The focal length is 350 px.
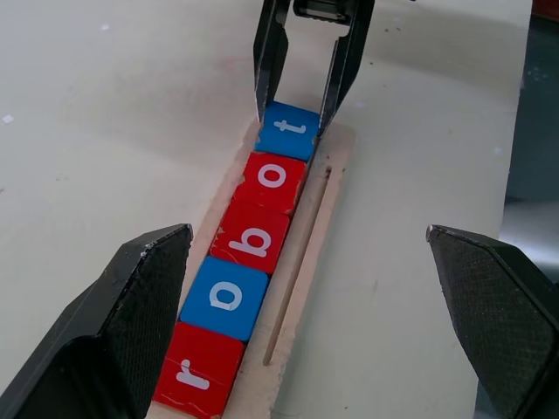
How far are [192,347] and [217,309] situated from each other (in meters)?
0.018

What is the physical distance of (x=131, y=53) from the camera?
23.4cm

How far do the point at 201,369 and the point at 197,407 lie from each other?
0.52 inches

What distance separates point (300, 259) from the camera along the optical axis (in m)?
0.166

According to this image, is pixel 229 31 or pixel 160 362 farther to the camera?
pixel 229 31

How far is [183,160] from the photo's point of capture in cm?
19.6

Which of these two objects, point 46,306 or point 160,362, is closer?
point 160,362

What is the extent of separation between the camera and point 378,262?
171mm

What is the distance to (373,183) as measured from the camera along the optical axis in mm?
192

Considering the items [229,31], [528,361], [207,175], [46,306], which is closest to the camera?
[528,361]

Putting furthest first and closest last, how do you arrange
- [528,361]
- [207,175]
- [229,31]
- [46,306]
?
[229,31]
[207,175]
[46,306]
[528,361]

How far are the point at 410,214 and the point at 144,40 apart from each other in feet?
0.696

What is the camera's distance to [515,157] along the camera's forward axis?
0.209m

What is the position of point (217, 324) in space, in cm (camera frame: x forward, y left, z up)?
(14.4, 2.6, -4.8)

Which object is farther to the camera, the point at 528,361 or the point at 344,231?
the point at 344,231

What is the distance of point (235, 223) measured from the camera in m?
0.167

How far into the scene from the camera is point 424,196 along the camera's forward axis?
0.189 meters

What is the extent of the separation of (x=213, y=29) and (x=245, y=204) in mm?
152

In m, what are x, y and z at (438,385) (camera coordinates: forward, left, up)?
(0.148, -0.069, -0.076)

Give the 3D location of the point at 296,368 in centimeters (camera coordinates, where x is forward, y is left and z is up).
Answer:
(14.8, -0.7, -6.8)

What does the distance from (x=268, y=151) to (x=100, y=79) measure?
12.9cm

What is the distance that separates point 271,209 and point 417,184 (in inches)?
3.37

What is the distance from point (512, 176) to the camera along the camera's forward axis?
0.666 feet
